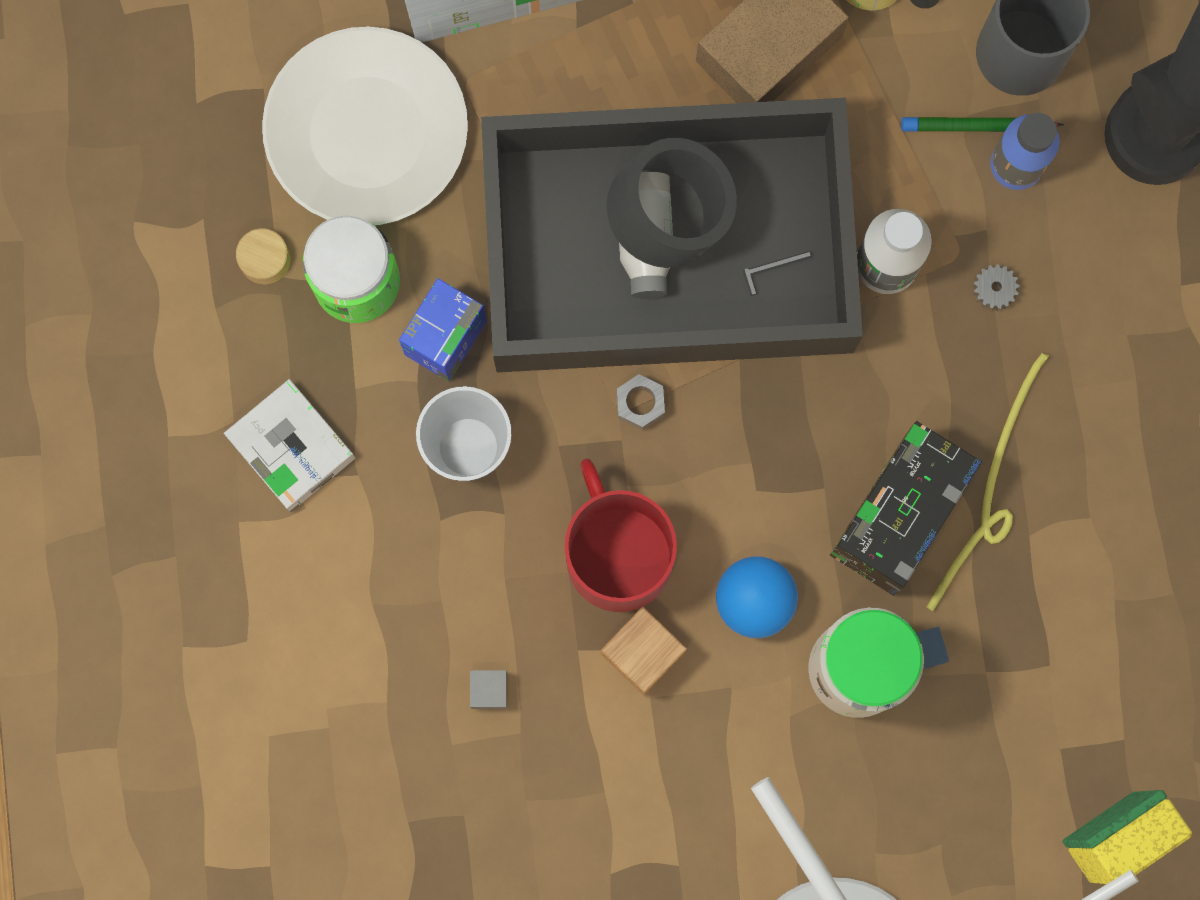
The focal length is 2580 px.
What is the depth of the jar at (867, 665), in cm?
197.3
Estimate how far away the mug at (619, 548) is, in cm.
208.5
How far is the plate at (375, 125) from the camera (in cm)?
217.3
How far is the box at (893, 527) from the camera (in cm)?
209.6
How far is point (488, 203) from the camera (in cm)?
210.6
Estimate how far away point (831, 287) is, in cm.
217.0
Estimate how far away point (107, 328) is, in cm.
216.9
